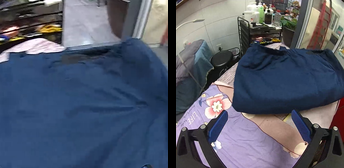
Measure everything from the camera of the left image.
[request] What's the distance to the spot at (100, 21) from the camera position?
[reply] Roughly 2462 millimeters.
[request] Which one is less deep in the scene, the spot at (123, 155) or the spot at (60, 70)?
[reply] The spot at (123, 155).
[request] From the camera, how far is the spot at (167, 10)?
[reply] Roughly 1523 millimeters.
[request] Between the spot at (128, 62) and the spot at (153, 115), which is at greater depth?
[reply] The spot at (128, 62).
